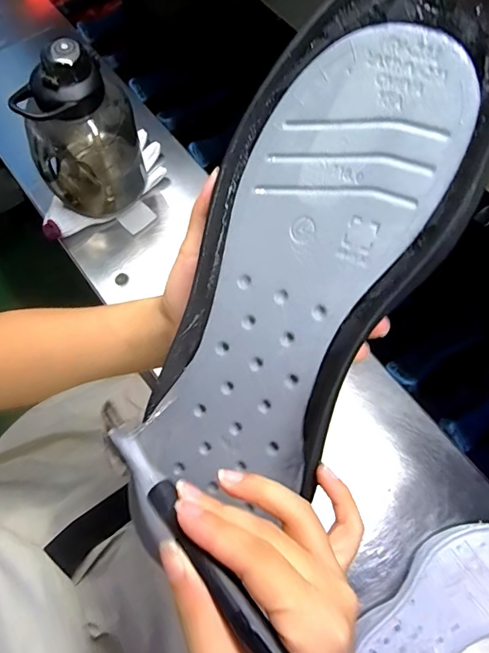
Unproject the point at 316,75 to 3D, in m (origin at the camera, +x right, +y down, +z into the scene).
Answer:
(0.037, -0.134, 0.222)

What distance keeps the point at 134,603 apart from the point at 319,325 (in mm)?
282

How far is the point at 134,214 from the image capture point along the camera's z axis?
613 millimetres

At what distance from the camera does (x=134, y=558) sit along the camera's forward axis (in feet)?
1.26

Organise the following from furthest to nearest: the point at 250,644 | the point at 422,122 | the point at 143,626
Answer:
the point at 143,626
the point at 422,122
the point at 250,644

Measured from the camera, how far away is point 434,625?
0.46 meters

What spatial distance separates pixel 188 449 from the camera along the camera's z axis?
278 millimetres

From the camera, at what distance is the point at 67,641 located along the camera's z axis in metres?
0.28

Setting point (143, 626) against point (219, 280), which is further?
point (143, 626)

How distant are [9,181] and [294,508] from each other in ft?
4.01

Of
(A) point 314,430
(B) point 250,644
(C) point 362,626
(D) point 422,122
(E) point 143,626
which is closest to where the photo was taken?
(B) point 250,644

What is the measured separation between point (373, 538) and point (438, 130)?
1.454ft

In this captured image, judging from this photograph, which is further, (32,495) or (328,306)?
(32,495)

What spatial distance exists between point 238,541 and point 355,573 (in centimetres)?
37.8

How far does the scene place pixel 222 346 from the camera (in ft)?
0.87

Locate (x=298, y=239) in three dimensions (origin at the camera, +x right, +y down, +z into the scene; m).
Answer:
(0.030, -0.051, 0.248)

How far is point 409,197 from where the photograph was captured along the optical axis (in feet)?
0.74

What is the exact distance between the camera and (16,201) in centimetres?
119.4

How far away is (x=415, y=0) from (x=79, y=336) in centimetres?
27.6

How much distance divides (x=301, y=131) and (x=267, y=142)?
2.0 cm

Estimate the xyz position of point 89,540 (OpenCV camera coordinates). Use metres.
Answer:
(-0.127, 0.171, 0.363)

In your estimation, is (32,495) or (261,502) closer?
(261,502)

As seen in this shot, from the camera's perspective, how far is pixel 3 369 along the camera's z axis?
1.008ft
